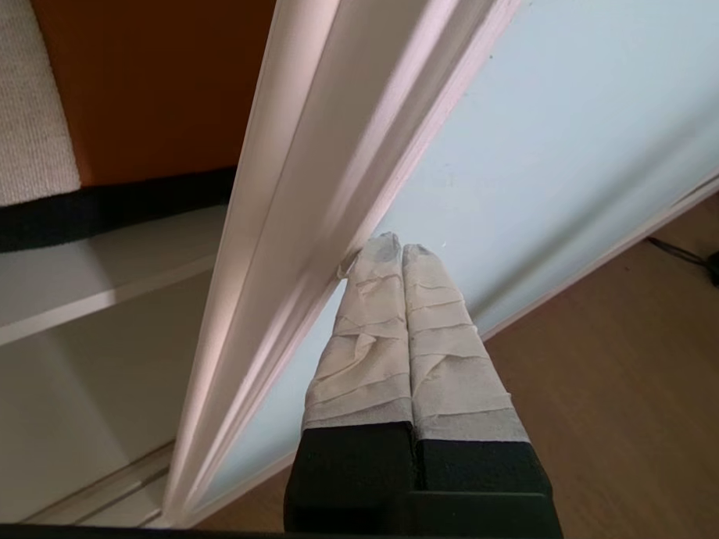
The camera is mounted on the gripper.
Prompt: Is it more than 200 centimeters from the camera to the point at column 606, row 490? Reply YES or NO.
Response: NO

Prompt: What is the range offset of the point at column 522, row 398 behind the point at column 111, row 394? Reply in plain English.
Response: By about 37.3 centimeters.

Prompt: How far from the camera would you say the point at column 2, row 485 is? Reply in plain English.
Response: Around 61.8 centimeters.

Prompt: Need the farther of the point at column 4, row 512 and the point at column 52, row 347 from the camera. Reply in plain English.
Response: I'd go with the point at column 52, row 347.

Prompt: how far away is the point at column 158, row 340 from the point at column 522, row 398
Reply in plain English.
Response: Approximately 75.0 centimeters.

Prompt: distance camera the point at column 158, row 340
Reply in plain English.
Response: The camera is 79.2 centimeters from the point at column 158, row 340.

